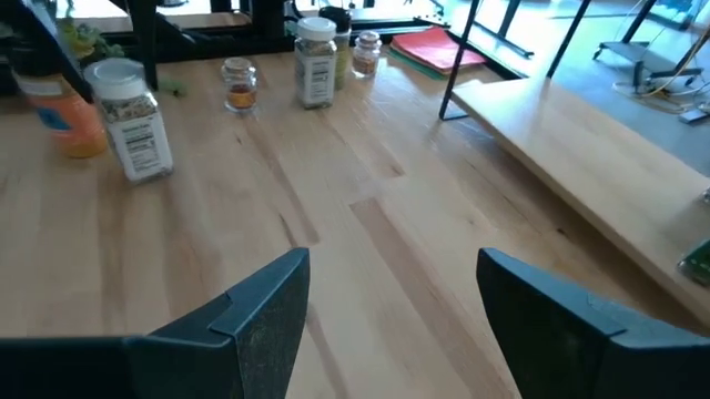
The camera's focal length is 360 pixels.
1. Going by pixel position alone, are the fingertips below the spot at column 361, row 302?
No.
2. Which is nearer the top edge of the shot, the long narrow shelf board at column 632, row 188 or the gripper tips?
The long narrow shelf board at column 632, row 188 is closer to the top edge than the gripper tips.
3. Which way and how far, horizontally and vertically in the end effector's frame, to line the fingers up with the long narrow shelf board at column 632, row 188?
It's 28.2 centimeters to the right and 6.7 centimeters down.
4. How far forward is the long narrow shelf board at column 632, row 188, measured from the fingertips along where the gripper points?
The long narrow shelf board at column 632, row 188: 27.0 centimeters.
